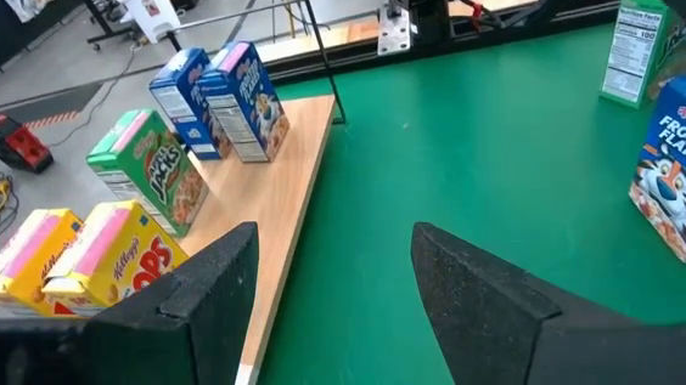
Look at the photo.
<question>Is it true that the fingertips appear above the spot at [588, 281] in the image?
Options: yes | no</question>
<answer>yes</answer>
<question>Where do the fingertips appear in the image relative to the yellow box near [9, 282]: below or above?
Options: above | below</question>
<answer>above</answer>
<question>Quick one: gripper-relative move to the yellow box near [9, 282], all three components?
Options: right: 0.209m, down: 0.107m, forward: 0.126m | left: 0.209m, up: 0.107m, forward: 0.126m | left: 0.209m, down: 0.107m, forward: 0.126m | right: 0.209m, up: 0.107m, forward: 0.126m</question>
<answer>left: 0.209m, down: 0.107m, forward: 0.126m</answer>
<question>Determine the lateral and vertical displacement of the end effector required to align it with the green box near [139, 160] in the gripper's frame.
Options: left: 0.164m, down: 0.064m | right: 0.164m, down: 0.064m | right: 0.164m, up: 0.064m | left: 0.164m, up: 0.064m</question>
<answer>left: 0.164m, down: 0.064m</answer>
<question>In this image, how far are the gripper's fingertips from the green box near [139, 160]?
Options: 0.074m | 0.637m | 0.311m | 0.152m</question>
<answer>0.311m</answer>
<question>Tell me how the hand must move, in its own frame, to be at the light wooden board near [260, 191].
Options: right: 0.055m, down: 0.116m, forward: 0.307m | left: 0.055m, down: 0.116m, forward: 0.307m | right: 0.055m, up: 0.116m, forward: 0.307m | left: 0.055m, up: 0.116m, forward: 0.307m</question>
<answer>left: 0.055m, down: 0.116m, forward: 0.307m</answer>
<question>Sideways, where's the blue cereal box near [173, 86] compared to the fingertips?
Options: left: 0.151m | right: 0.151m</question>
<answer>left: 0.151m</answer>
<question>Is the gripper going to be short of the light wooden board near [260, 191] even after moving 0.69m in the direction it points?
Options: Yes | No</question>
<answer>No</answer>
